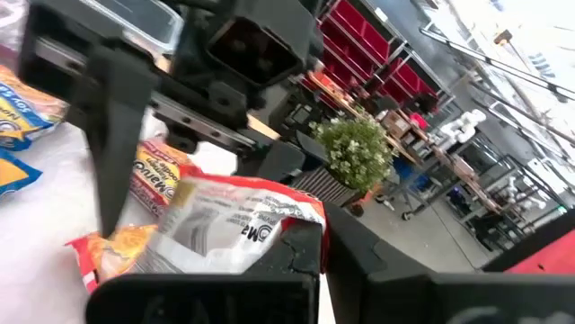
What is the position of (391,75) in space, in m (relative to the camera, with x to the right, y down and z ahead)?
(1.498, -1.300, 4.246)

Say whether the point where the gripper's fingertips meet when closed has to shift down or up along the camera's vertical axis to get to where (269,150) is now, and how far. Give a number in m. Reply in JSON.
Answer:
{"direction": "up", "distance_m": 0.027}

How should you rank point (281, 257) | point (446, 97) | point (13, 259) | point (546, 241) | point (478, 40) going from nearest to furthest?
1. point (281, 257)
2. point (13, 259)
3. point (546, 241)
4. point (478, 40)
5. point (446, 97)

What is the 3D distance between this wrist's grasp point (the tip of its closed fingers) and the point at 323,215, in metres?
0.02

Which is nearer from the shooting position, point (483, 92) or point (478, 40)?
point (478, 40)

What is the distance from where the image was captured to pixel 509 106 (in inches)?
188.66

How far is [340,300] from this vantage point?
0.08 meters

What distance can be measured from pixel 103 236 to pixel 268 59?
118 millimetres

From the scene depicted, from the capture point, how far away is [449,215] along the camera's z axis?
5391 millimetres

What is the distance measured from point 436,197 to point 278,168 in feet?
13.14

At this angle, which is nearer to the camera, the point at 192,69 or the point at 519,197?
the point at 192,69

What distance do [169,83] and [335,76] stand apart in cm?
392.5

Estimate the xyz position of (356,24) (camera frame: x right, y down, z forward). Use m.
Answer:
(0.895, -1.852, 3.855)

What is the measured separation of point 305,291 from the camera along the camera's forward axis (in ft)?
0.11

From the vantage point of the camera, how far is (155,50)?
367 mm

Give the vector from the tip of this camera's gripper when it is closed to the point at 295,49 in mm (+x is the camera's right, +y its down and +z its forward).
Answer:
(-7, -79, 45)

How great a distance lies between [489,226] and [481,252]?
48.5cm

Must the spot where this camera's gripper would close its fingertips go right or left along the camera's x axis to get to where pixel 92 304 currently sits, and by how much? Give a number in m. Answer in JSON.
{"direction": "left", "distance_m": 0.035}

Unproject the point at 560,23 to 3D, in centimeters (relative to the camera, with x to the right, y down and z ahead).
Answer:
(320.2, -165.3, 341.8)

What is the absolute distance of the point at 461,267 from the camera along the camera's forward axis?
410.6cm

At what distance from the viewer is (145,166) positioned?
367 mm

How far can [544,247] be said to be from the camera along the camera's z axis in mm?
3612

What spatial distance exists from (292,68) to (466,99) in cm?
574.1

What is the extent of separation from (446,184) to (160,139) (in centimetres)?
382.7

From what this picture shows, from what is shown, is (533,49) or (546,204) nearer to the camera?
(533,49)

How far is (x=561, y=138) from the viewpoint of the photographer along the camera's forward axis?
4.48 m

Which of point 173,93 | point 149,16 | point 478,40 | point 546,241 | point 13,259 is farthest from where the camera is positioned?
point 478,40
